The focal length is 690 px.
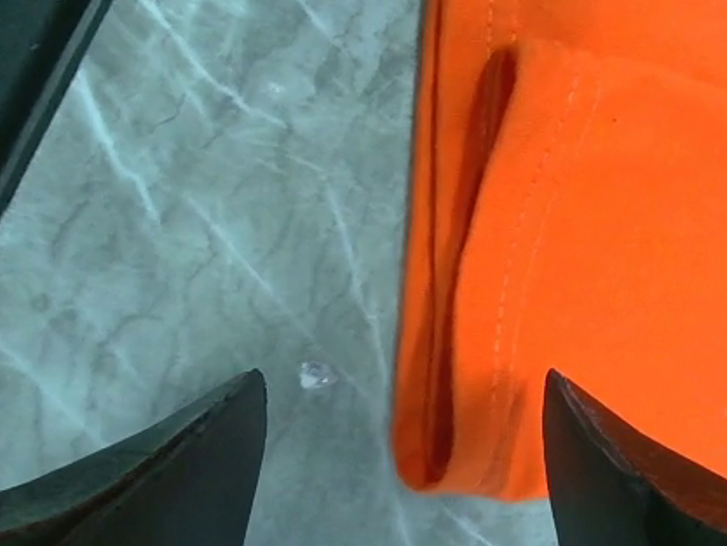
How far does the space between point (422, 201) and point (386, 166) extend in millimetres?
11

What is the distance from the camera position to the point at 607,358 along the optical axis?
0.167 metres

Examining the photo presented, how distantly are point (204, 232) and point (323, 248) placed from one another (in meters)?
0.026

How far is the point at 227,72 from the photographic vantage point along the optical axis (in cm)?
14.7

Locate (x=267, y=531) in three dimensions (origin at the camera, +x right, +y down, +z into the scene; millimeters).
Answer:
(-23, 63, 167)

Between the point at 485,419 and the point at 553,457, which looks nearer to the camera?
the point at 553,457

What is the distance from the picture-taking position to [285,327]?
158 millimetres

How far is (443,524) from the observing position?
172 mm

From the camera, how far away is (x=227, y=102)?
14.8cm

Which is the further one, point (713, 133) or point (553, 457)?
point (713, 133)

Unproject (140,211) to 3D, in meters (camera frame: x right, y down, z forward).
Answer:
(-0.047, -0.013, 0.150)

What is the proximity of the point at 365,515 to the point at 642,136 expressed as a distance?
113 mm

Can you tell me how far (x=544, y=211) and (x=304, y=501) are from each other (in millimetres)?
90

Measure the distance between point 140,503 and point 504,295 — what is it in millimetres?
97

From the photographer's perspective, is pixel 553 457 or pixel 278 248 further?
pixel 278 248

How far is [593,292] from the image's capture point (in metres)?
0.163

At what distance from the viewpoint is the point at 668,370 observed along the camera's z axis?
170mm

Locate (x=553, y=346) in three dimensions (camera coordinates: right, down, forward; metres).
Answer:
(0.046, 0.018, 0.164)

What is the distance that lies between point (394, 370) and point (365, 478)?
28 millimetres

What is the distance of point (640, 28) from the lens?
0.154m

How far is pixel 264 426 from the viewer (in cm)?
15.0
